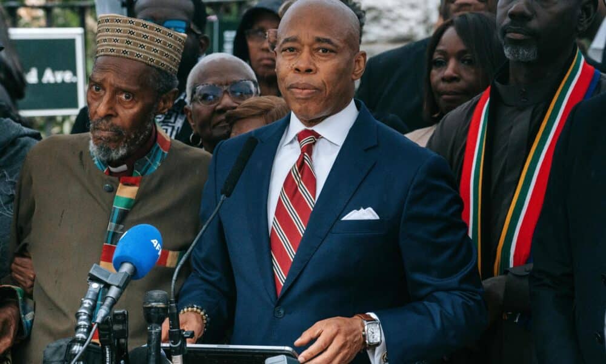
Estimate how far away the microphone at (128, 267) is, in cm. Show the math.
Edge pixels: (148, 224), (98, 324)
Actual size parallel to the image plane ≈ 34.2 cm
Size in the image = √((148 − 98)² + (324 − 224)²) = 112 px
Focal length ≈ 2150 px
Depth = focal length × actual size ÷ size in the image = 2150 × 34.2 ÷ 112 = 656.5 cm
